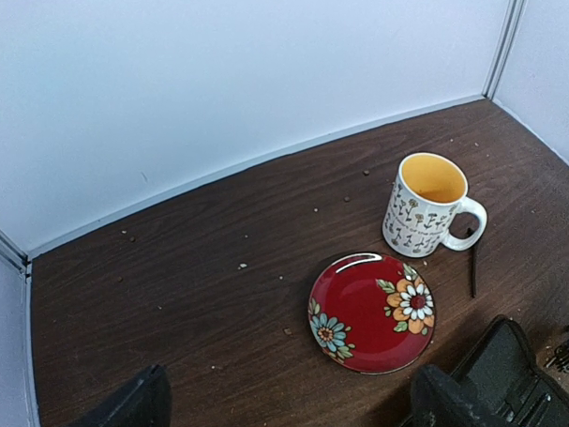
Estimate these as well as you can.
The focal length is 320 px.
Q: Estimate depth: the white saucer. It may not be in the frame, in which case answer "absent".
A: absent
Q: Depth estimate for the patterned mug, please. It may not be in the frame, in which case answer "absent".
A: 32.6 cm
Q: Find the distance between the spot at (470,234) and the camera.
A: 42.8 cm
